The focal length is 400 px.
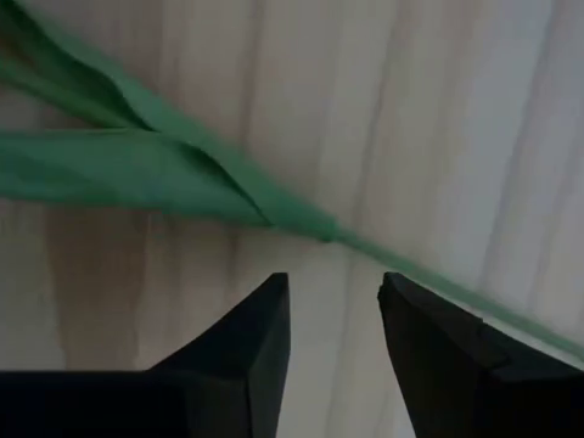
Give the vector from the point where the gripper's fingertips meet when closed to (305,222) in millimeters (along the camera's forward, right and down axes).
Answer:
(9, -9, -18)

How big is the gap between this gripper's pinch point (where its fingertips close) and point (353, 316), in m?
0.028

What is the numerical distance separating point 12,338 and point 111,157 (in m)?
0.055

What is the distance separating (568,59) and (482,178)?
0.168ft

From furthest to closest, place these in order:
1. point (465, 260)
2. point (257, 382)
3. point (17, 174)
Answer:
1. point (465, 260)
2. point (17, 174)
3. point (257, 382)

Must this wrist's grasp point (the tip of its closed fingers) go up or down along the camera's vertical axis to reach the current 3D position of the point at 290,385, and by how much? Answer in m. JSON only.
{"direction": "down", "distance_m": 0.037}

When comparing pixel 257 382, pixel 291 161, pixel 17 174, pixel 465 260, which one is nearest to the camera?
pixel 257 382

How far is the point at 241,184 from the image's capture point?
10.8cm

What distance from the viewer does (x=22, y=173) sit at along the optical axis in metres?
0.094

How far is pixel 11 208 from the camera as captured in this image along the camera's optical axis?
9.7 centimetres

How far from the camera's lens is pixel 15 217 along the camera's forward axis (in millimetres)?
97

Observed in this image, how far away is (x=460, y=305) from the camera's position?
0.145 m

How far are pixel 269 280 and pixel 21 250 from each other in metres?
0.062

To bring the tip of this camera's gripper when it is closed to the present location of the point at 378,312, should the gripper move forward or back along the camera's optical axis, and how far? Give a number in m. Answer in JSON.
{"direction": "forward", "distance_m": 0.026}

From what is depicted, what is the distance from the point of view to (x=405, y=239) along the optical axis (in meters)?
0.131

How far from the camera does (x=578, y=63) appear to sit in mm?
135

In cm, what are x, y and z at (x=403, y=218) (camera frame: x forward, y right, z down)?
(12.9, 3.7, 0.0)

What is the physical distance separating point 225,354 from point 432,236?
0.309 ft

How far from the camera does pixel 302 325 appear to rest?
0.419ft

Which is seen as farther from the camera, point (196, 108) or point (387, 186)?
point (387, 186)

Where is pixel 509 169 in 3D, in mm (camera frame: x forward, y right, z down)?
(137, 77, -17)

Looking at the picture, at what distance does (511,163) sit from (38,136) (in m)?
0.143

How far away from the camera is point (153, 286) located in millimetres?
111

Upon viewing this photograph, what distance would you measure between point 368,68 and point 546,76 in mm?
68

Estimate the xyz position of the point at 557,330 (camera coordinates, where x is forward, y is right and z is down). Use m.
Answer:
(0.164, 0.114, 0.048)

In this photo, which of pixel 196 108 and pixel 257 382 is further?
pixel 196 108

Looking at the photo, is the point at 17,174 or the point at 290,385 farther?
the point at 290,385
